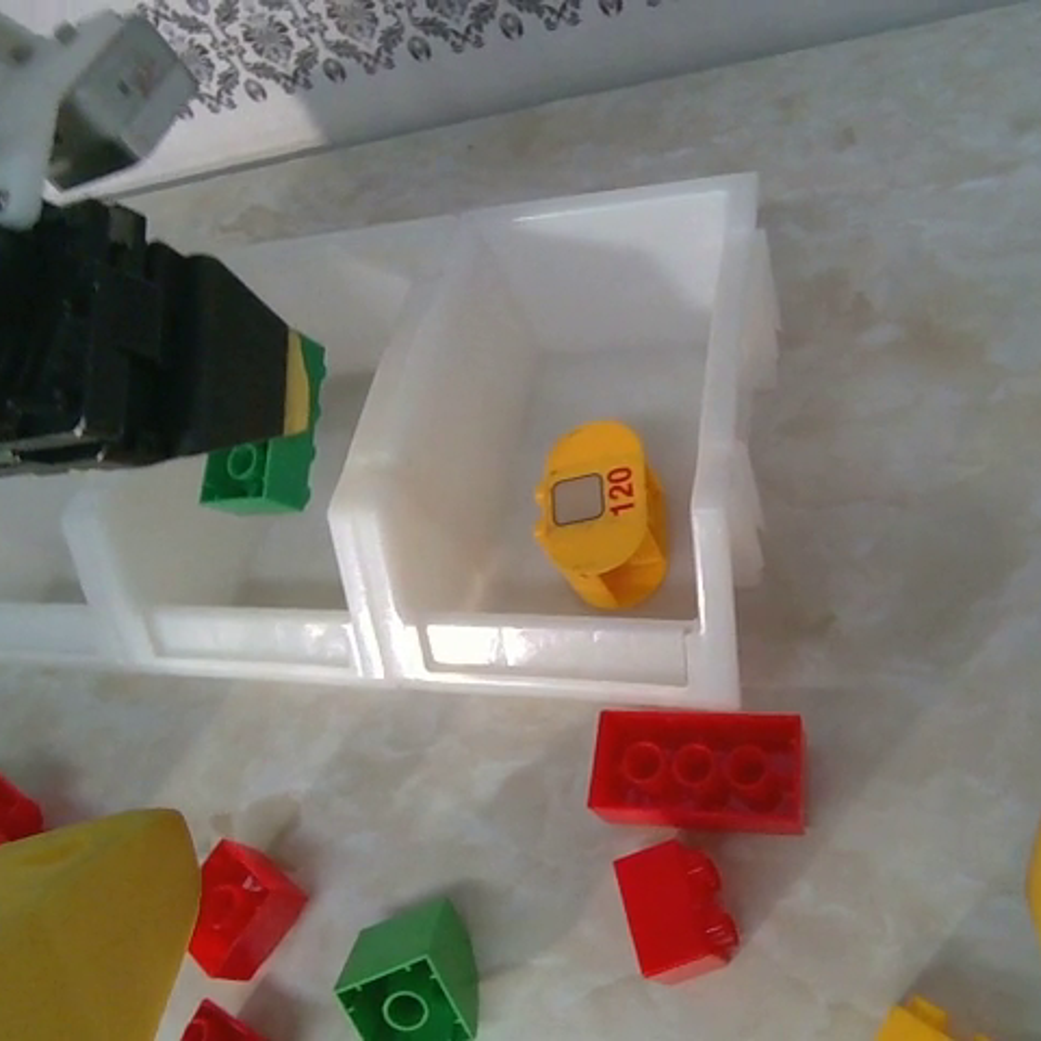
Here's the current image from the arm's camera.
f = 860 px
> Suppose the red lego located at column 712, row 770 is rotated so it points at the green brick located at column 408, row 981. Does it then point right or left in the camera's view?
left
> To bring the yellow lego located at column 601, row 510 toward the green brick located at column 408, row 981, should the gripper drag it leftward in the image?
yes
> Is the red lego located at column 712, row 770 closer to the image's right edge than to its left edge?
yes
